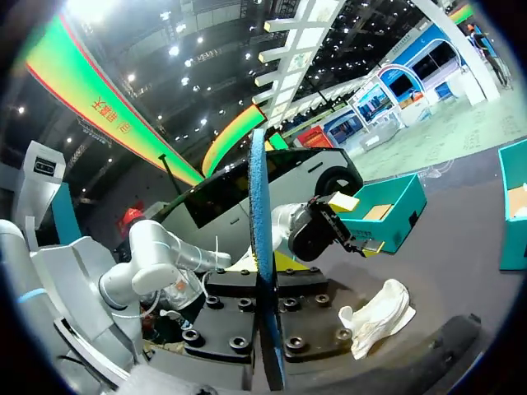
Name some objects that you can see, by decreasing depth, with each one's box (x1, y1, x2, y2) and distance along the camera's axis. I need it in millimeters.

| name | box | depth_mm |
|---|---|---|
| red and green banner | [269, 132, 289, 150] | 7260 |
| red and green banner | [202, 105, 266, 177] | 6859 |
| teal box | [338, 174, 427, 253] | 470 |

